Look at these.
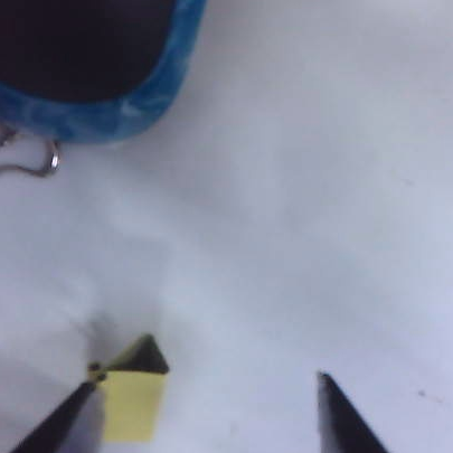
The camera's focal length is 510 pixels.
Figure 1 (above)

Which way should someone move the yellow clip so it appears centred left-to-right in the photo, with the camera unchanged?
Right

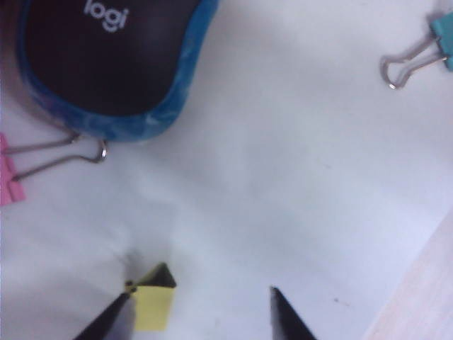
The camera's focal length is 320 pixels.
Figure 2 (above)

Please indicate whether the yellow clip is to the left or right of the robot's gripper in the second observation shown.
Left

